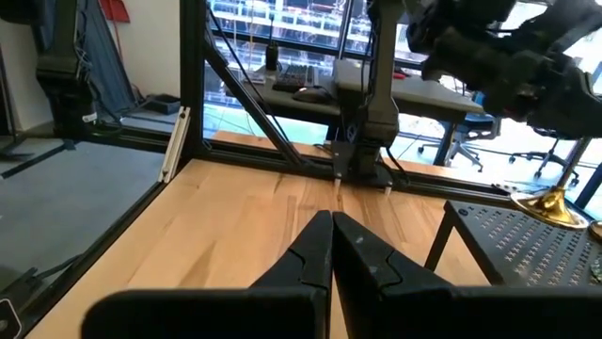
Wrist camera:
Which object lies further away from the lens, the spot at column 544, row 226 or the spot at column 263, row 60? Format: JSON
Answer:
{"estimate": "spot at column 263, row 60"}
Check whether the distance from the camera to the spot at column 118, row 282 exceeds 200 mm. Format: JSON
Answer:
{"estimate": true}
Which one is less deep in the scene, the spot at column 324, row 44 or the spot at column 319, row 321? Format: JSON
Answer:
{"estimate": "spot at column 319, row 321"}
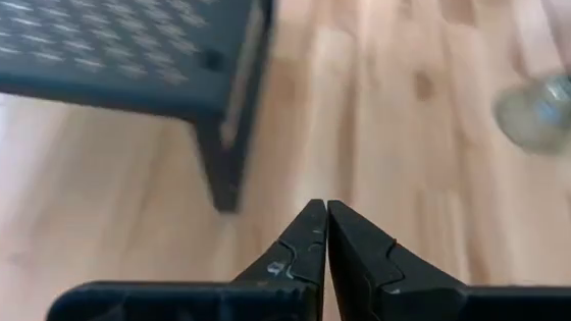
Which object lies further away from the lens, the spot at column 403, row 138 or the spot at column 367, row 300? Format: JSON
Answer:
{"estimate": "spot at column 403, row 138"}
Check whether the distance from the camera to the spot at column 393, row 246 exceeds 40 mm. Format: JSON
Answer:
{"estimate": true}
Which one is less deep in the scene, the spot at column 347, row 275 or the spot at column 523, row 114? Format: JSON
Answer:
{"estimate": "spot at column 347, row 275"}
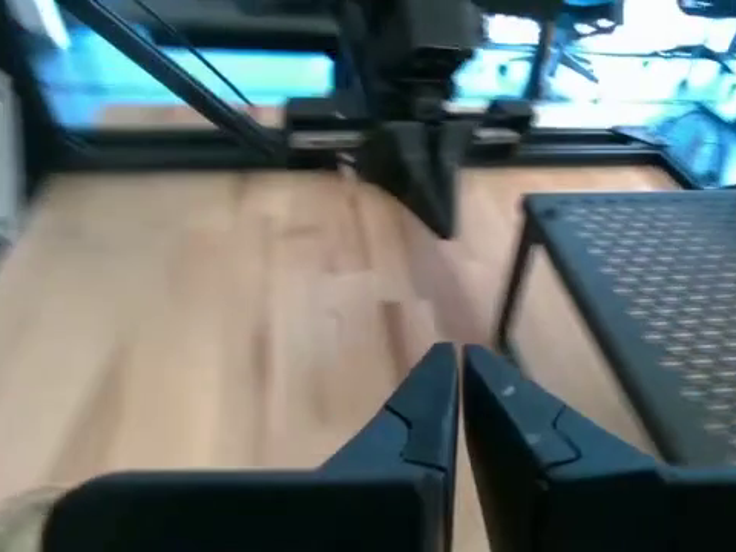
Which object lies further away from the lens, the spot at column 359, row 235 or the spot at column 69, row 296? Format: JSON
Answer:
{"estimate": "spot at column 359, row 235"}
Check whether the distance from the camera to the spot at column 37, row 154 exceeds 1000 mm. Format: JSON
Answer:
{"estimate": false}
Which one is less deep in the scene, the spot at column 673, row 361 or the spot at column 396, row 108? Format: JSON
Answer:
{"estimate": "spot at column 673, row 361"}
